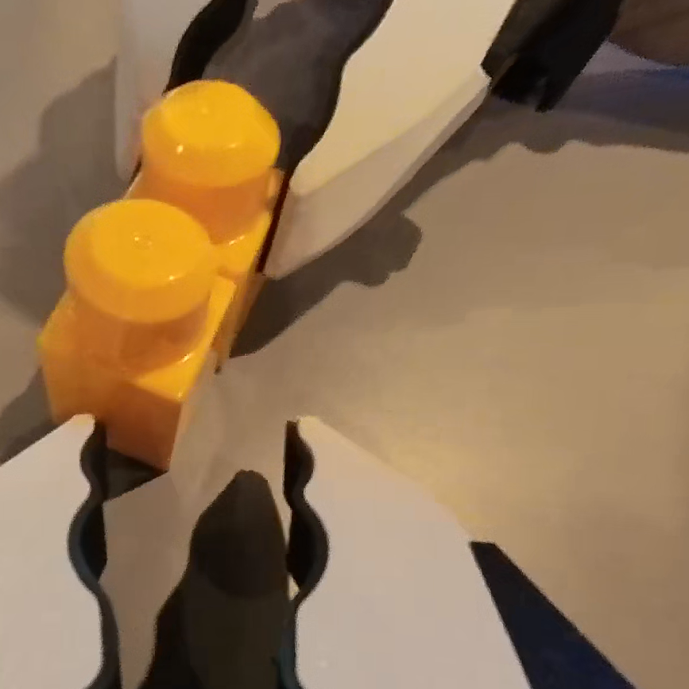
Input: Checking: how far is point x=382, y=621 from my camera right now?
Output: 78mm
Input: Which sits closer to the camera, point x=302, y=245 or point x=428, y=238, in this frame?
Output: point x=302, y=245
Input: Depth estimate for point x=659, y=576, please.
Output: 175mm
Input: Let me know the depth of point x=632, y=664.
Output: 160mm
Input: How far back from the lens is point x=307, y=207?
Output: 146mm
